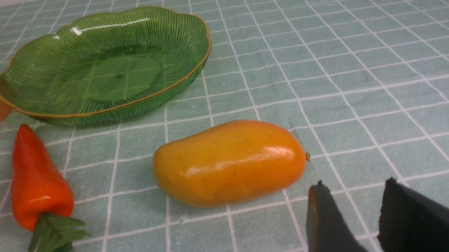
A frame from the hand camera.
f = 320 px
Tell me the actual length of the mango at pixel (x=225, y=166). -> 11.2 cm.
